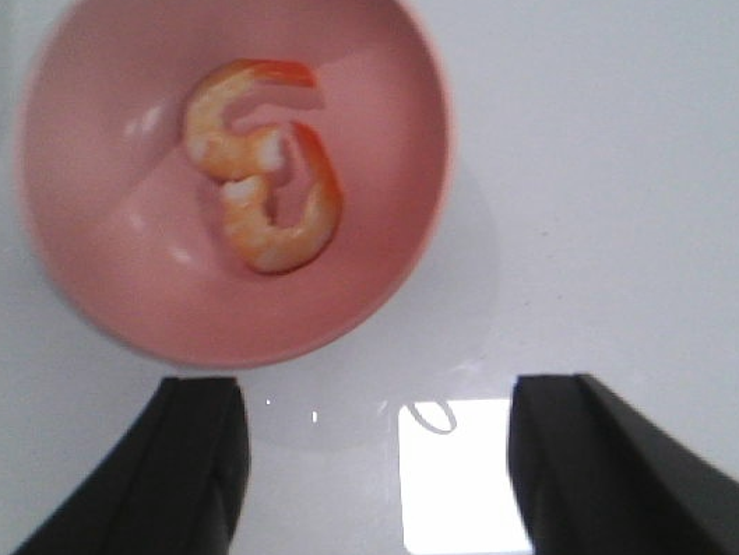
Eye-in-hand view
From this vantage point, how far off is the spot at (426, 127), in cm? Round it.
23 centimetres, roughly.
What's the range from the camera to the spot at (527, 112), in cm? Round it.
Roughly 28 centimetres.
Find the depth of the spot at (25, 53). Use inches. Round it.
The depth is 11 inches.
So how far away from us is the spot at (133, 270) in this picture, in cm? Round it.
That's 24 centimetres.
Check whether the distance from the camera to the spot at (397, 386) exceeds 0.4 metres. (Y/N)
N
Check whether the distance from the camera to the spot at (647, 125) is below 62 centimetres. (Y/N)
Y
